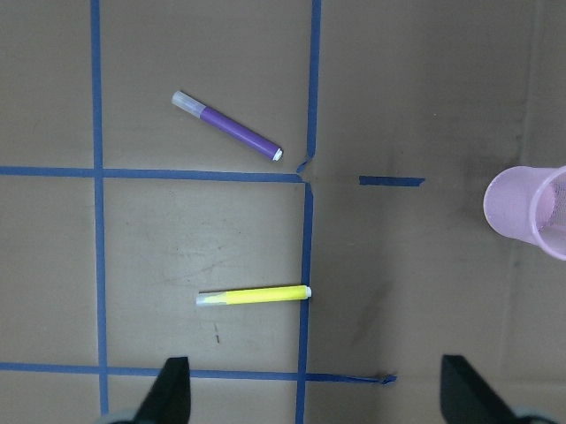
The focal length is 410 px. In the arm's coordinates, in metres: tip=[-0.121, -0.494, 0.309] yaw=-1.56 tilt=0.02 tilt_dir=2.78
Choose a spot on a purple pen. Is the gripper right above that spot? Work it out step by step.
Purple pen: at (226, 126)
Going straight down, the gripper lands at: (298, 229)
Offset right in the image ~ -0.079 m
Offset up in the image ~ 0.117 m
Image right, in the arm's axes = (cos(yaw), sin(yaw)) = (cos(-1.56), sin(-1.56)) = (0.011, -1.000)
Image up, in the arm's axes = (-sin(yaw), cos(yaw)) = (1.000, 0.011)
Move = offset right * image right + offset up * image up = -0.079 * (0.011, -1.000) + 0.117 * (1.000, 0.011) = (0.116, 0.080) m
Goal = tip + move = (-0.121, -0.494) + (0.116, 0.080) = (-0.005, -0.414) m
Length of the move = sqrt(0.116**2 + 0.080**2) = 0.141 m
Lined up (within 0.02 m)? 0.141 >= 0.02, so no
